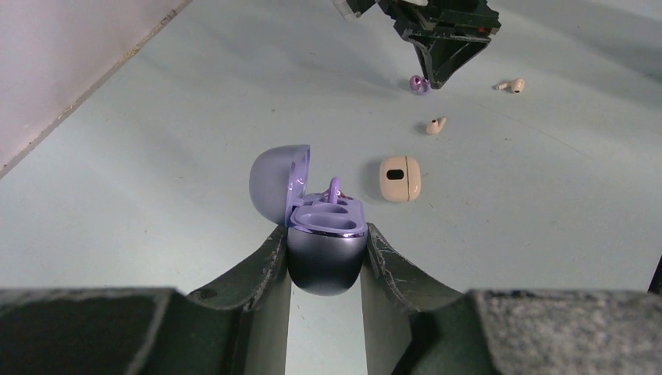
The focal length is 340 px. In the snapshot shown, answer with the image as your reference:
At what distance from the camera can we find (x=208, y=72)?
1.574ft

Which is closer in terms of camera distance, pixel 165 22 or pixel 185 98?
pixel 185 98

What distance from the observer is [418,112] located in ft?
1.40

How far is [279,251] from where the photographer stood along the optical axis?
0.351 feet

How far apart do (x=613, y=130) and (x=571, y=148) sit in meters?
0.06

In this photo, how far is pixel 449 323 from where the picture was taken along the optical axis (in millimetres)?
32

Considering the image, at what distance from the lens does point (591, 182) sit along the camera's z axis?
37.3cm

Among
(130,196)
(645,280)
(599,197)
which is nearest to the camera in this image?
(645,280)

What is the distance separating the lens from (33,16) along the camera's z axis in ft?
1.33

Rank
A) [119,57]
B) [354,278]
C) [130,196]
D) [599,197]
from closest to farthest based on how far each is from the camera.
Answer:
[354,278]
[599,197]
[130,196]
[119,57]

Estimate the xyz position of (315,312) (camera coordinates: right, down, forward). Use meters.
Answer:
(-0.003, 0.024, 0.064)

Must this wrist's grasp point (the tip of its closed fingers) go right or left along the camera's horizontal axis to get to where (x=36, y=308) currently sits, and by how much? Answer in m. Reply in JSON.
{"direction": "left", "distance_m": 0.028}

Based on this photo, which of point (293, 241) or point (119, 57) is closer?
point (293, 241)

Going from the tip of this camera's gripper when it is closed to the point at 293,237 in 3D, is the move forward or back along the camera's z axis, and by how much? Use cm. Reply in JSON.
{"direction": "back", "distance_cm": 3.7}

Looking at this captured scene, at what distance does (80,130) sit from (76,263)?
189 millimetres

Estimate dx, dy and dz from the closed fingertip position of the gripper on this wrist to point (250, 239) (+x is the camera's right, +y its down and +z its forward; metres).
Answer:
(-0.092, 0.040, 0.233)

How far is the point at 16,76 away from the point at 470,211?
58.0 cm

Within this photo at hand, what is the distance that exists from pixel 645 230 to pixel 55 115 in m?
0.75

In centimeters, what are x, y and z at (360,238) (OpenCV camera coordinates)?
(0.9, 1.7, 11.0)

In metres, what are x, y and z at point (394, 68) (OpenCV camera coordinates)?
(0.083, -0.161, 0.453)

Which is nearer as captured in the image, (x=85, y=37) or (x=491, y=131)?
(x=491, y=131)

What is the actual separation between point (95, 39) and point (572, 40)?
659 millimetres

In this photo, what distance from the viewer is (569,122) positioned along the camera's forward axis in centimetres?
40.2

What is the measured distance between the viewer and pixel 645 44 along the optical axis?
0.43 meters

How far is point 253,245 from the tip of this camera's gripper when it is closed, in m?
0.25

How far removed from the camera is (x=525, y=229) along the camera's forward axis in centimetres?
36.0

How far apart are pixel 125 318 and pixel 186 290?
0.38 m
